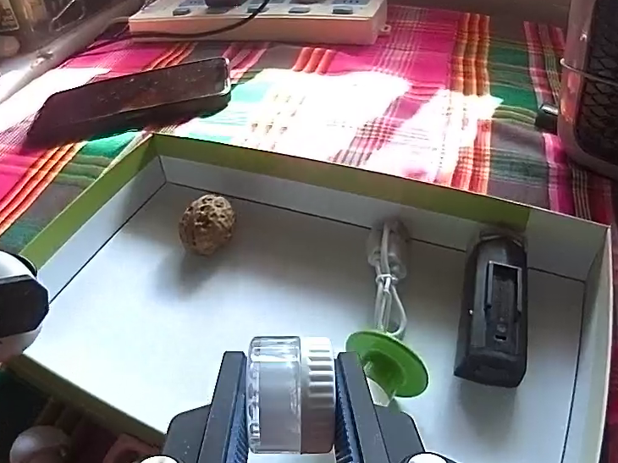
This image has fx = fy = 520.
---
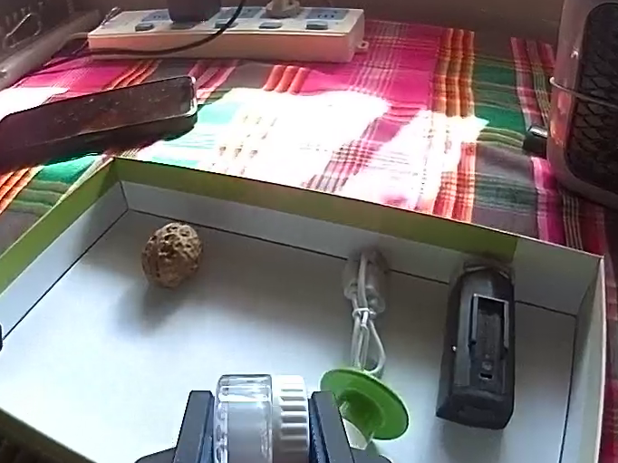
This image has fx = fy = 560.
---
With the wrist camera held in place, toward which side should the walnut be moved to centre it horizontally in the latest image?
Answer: right
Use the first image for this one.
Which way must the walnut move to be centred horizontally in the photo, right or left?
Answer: right
